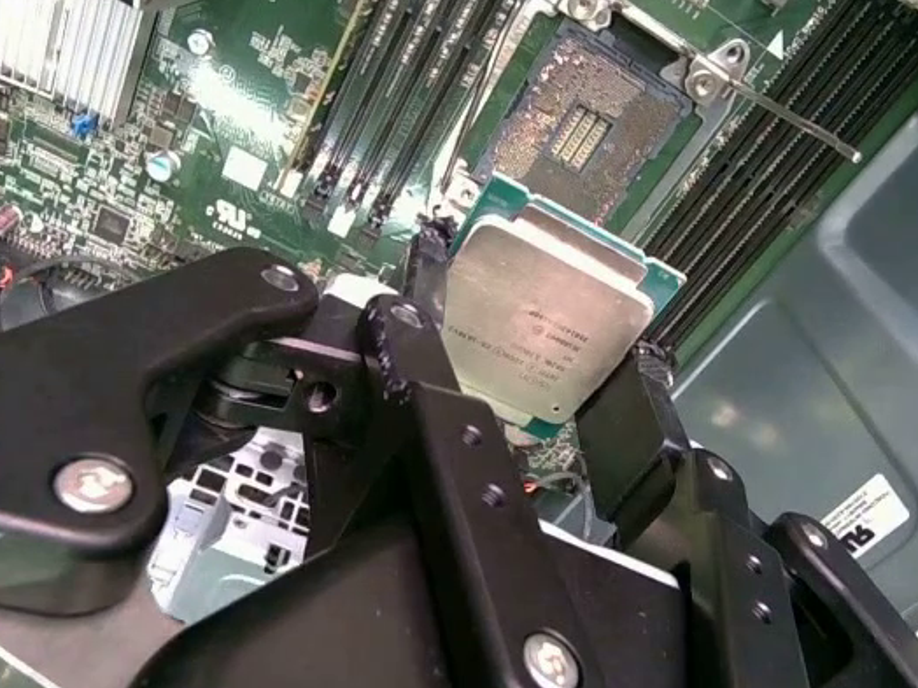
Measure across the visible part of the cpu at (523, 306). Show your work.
Actual span ≈ 4.3 cm
Edge pixels: (449, 265), (620, 360)
Apparent span = sqrt((620 - 449)^2 + (360 - 265)^2) = 196 px
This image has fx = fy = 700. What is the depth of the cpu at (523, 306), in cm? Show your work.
Distance = focal length * actual span / apparent span = 700 * 4.3 / 196 = 15.4 cm
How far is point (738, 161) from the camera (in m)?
0.236
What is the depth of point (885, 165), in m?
0.235
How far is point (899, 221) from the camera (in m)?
0.222
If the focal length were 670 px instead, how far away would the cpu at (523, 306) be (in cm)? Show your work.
Distance = focal length * actual span / apparent span = 670 * 4.3 / 196 = 14.7 cm
